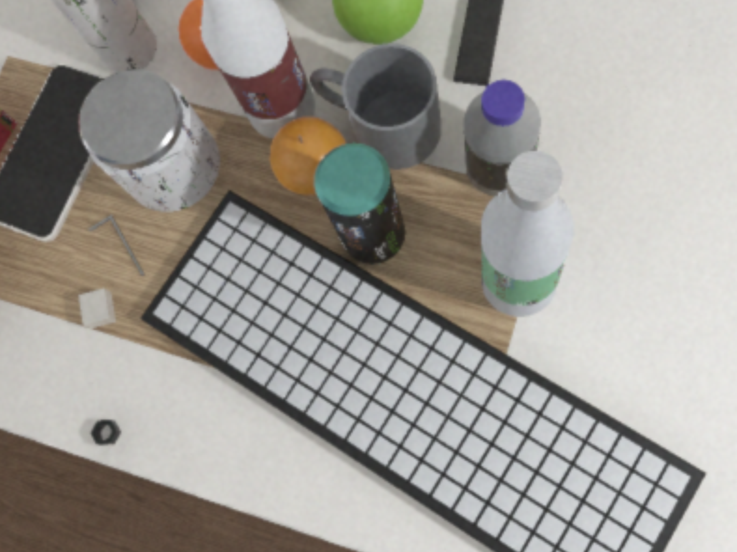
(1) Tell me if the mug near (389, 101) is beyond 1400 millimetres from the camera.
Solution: Nope
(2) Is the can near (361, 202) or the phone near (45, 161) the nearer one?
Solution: The can
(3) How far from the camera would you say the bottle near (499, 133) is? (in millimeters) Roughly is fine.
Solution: 641 millimetres
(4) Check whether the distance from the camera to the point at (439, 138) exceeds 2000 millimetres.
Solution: Nope
